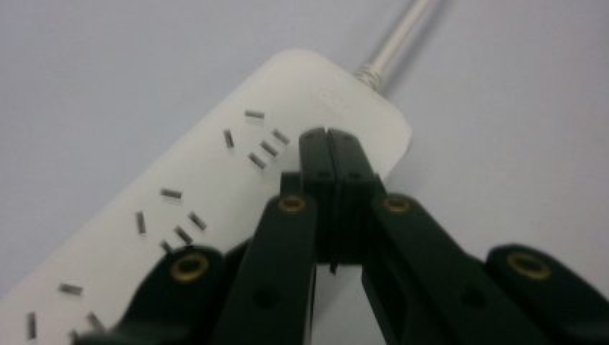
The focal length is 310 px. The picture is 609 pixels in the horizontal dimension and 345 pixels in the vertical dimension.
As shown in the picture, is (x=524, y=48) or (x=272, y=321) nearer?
(x=272, y=321)

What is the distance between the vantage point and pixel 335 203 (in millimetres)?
82

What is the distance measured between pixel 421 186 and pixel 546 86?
3.67 inches

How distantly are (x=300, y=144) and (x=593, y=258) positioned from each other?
0.135m

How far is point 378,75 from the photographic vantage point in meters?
0.141

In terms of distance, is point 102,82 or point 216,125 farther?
point 102,82

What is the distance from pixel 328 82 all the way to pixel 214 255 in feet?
0.286

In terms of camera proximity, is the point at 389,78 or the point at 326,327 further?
the point at 389,78

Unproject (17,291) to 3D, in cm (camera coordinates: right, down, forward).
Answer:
(-9.0, 3.8, 9.7)

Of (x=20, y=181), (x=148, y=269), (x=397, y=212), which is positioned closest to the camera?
(x=397, y=212)

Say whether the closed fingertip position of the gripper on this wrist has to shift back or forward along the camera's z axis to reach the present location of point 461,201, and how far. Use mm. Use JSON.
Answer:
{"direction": "forward", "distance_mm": 27}

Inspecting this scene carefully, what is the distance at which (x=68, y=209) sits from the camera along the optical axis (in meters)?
0.139

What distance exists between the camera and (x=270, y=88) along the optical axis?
12.6 cm

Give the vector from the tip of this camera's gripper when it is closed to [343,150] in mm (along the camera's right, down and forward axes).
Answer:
(2, -13, -18)

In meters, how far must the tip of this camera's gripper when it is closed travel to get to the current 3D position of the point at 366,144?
0.022

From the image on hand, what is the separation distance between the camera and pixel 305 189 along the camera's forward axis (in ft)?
0.271

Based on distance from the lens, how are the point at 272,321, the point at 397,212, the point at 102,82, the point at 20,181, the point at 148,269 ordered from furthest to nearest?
1. the point at 102,82
2. the point at 20,181
3. the point at 148,269
4. the point at 397,212
5. the point at 272,321

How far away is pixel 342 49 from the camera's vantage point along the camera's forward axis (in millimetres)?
173

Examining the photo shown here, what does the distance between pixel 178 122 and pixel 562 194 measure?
0.185 metres

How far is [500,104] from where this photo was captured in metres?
0.159

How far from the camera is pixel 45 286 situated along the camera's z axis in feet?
0.321

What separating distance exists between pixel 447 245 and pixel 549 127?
13.6 cm

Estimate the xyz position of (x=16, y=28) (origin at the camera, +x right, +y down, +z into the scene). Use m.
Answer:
(-0.167, -0.084, 0.181)

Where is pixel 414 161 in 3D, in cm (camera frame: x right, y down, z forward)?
(5.3, -0.5, 14.7)

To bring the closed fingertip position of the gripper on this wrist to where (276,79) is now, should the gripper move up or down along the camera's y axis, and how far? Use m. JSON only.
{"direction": "up", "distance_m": 0.044}

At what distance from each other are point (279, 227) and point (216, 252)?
1.4cm

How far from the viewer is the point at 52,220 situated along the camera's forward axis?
0.451 feet
